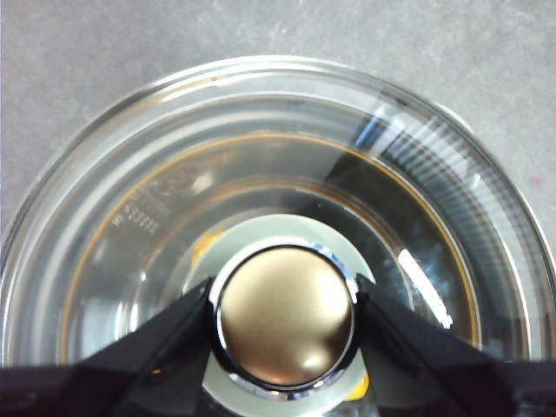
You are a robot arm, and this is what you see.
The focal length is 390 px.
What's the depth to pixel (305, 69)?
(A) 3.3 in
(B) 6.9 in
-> B
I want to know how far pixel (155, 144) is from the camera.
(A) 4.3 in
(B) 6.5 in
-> B
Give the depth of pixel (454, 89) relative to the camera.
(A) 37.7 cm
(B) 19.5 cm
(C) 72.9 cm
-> A
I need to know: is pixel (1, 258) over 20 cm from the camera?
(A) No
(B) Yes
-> A
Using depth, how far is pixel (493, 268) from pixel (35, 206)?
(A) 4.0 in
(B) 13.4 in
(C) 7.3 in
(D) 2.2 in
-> C
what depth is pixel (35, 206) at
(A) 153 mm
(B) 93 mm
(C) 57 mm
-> A
